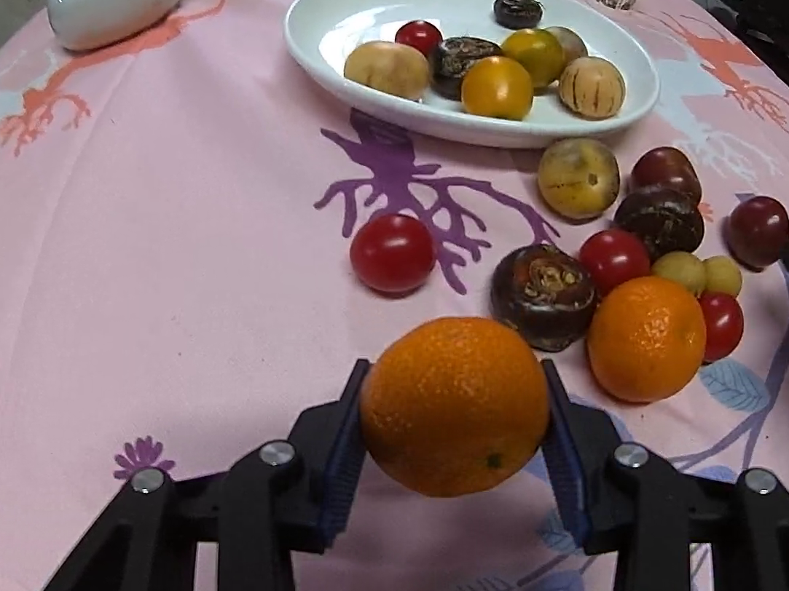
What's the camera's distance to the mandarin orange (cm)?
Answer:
It's 9 centimeters away.
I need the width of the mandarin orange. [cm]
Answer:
4 centimeters, roughly.
